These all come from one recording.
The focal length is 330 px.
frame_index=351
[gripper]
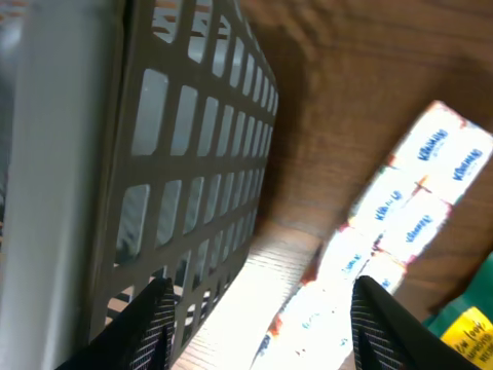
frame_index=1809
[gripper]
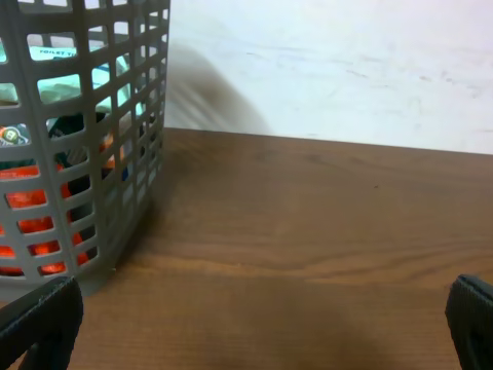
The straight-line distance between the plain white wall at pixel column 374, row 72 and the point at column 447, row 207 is 251 mm.
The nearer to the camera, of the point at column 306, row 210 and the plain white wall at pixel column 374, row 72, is the point at column 306, row 210.
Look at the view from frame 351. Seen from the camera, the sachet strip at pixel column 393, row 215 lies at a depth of 231 mm.
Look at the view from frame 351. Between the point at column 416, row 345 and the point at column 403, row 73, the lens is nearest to the point at column 416, row 345.
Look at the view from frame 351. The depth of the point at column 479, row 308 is 248 mm.
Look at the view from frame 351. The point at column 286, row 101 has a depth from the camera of 324 mm.
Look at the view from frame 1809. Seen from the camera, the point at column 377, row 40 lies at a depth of 521 mm.
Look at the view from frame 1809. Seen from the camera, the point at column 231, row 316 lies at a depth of 286 mm.
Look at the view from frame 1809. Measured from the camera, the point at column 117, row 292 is 302 mm away.
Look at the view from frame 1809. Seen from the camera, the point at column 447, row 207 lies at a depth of 450 mm.
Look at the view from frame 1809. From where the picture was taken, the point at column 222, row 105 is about 598 mm away.
